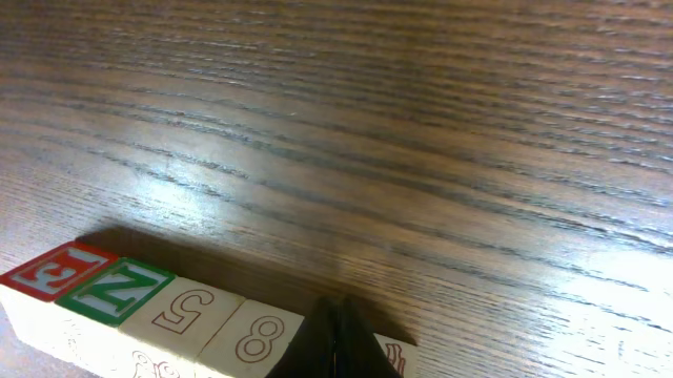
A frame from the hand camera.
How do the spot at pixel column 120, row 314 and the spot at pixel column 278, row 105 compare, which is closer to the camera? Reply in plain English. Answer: The spot at pixel column 278, row 105, it seems.
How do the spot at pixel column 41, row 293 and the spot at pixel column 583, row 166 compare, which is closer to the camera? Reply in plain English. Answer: The spot at pixel column 583, row 166, it seems.
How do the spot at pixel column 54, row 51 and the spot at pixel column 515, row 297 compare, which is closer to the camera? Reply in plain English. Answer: The spot at pixel column 515, row 297, it seems.
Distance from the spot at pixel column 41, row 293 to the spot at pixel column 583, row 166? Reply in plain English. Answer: roughly 16.6 centimetres
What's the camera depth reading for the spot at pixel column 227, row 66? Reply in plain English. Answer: I'd say 9.2 centimetres.
